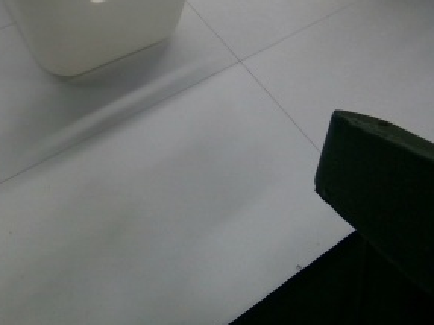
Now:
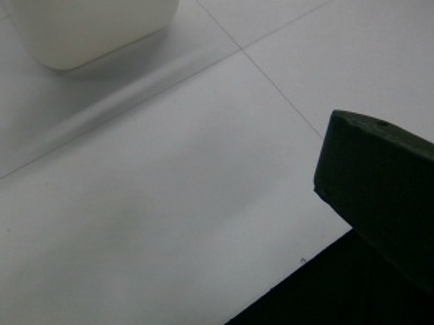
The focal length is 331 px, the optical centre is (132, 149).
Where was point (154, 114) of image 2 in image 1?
[154, 122]
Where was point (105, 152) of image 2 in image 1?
[106, 158]
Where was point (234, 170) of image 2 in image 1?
[232, 178]
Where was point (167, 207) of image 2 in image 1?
[167, 212]
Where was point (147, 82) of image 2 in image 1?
[149, 91]
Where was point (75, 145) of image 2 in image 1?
[77, 150]
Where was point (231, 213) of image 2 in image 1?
[229, 219]
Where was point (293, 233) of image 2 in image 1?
[289, 240]
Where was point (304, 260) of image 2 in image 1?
[300, 267]
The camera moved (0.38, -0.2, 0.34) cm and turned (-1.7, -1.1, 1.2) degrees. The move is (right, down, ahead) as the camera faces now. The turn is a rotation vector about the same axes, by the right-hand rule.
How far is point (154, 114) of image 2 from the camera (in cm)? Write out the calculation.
Match in image 1: (154, 122)
Lens distortion: small
With the camera's turn undone = (154, 122) rotated by (1.7, 1.1, -1.2) degrees = (160, 112)
Parallax in x = 160 − 154 = 6 px, too small to triangulate
Depth by eye ≈ 17.5 cm
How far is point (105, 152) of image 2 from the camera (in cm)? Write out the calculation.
Match in image 1: (106, 158)
Lens distortion: small
With the camera's turn undone = (106, 158) rotated by (1.7, 1.1, -1.2) degrees = (112, 149)
Parallax in x = 112 − 105 = 7 px, too small to triangulate
Depth by eye ≈ 16.7 cm
